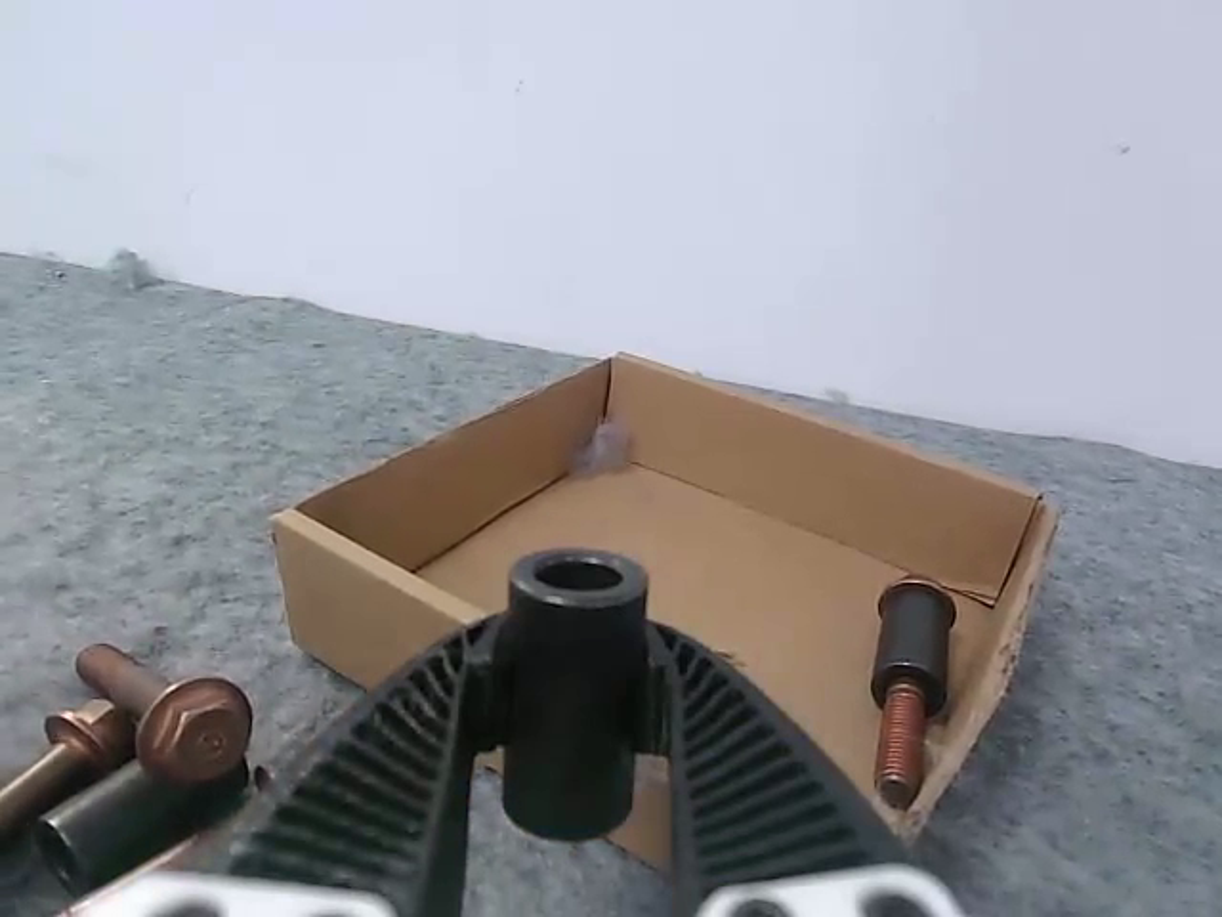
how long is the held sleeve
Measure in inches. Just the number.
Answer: 1.5
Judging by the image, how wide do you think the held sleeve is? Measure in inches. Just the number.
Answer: 0.7
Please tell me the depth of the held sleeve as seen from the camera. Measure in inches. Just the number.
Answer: 4.4
